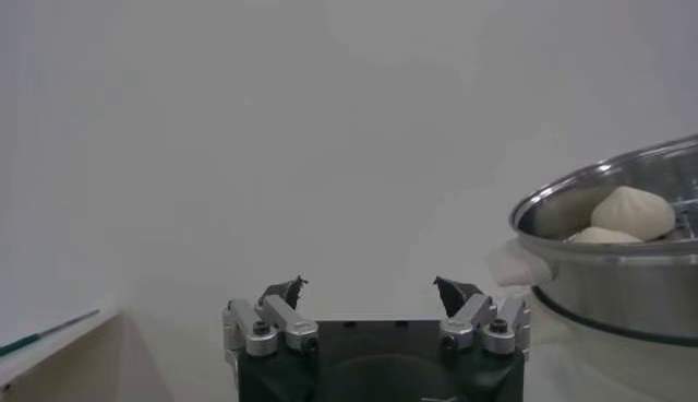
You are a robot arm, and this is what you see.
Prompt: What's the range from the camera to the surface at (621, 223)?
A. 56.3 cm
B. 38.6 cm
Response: B.

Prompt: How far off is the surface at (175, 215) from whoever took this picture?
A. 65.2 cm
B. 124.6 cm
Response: A.

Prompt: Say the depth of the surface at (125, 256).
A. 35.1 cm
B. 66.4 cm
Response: B.

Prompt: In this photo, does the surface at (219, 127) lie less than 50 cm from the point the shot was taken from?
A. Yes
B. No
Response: B.

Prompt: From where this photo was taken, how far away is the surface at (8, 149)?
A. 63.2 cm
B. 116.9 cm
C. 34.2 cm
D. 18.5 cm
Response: A.

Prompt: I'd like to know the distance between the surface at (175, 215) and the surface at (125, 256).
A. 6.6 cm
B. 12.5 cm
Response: B.

